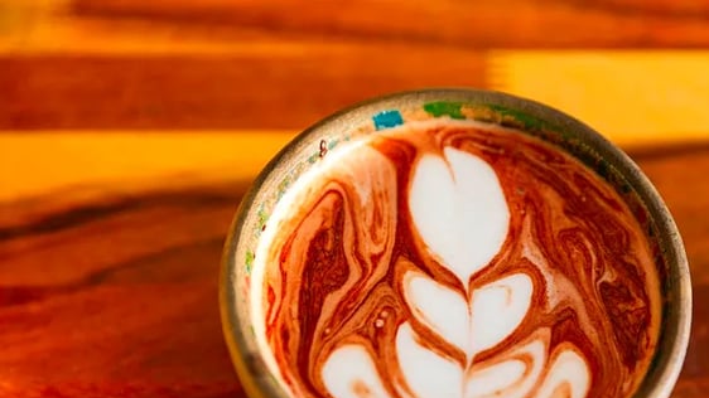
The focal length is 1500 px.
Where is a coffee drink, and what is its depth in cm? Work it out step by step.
Position in the image: (456, 297)
Edges: (255, 267), (656, 324)
Apparent size = sqrt((656 - 255)^2 + (324 - 267)^2) = 405 px
Real size: about 9.0 cm
Distance from the camera = focal length * real size / apparent size = 1500 * 9.0 / 405 = 33.3 cm
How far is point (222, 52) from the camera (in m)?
0.42
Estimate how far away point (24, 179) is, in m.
0.39
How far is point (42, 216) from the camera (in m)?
0.38
